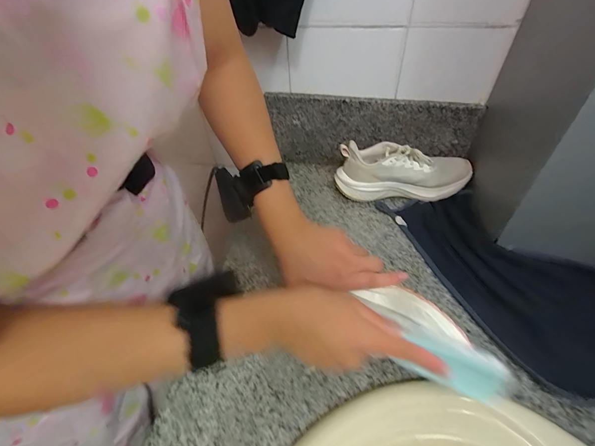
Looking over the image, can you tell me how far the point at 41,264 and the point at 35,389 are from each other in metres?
0.087

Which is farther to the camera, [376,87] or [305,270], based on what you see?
[376,87]

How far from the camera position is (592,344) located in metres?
0.368

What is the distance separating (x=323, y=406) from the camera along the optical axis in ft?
1.092

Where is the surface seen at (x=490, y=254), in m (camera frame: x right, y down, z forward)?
(0.300, 0.048, 0.450)

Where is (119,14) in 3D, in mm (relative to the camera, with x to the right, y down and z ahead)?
(-111, -130, 181)

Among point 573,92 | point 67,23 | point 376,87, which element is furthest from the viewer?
point 376,87

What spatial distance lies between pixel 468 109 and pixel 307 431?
55.5 cm

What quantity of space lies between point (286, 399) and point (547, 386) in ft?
0.983

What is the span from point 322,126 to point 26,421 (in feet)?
1.907

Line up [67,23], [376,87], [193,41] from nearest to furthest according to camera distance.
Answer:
[67,23] < [193,41] < [376,87]

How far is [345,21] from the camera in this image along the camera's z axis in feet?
1.499

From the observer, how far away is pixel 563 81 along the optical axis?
1.249ft

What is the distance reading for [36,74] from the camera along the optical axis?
6.67 inches

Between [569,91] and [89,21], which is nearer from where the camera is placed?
[89,21]

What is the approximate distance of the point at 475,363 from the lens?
26.9 cm

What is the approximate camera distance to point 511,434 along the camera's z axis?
1.007 feet

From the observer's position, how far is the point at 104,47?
0.609 feet

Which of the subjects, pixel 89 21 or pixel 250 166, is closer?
pixel 89 21

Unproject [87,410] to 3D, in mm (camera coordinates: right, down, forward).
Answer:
(-239, 213, 343)

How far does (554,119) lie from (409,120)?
0.213 metres

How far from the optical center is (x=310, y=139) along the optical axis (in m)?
0.607

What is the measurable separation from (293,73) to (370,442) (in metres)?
0.560
